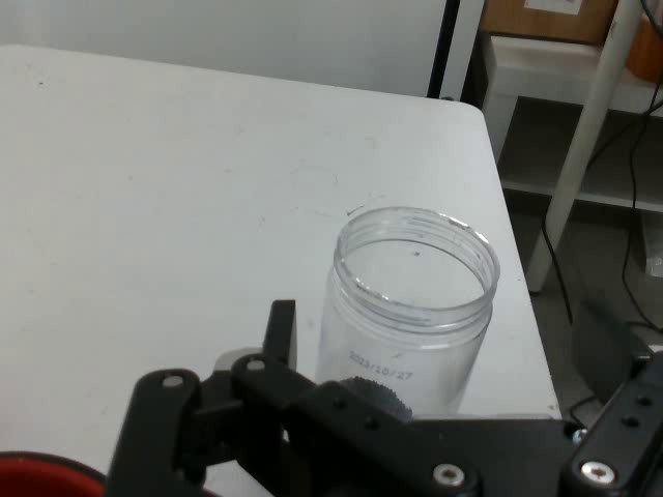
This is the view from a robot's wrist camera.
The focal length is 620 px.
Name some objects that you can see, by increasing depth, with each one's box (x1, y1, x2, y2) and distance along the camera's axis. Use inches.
- clear plastic jar: [316, 207, 499, 417], 10.5 in
- red bowl: [0, 452, 105, 497], 10.9 in
- white shelf: [484, 36, 655, 113], 44.3 in
- cardboard box: [481, 0, 618, 45], 48.5 in
- white shelf: [499, 99, 663, 212], 55.1 in

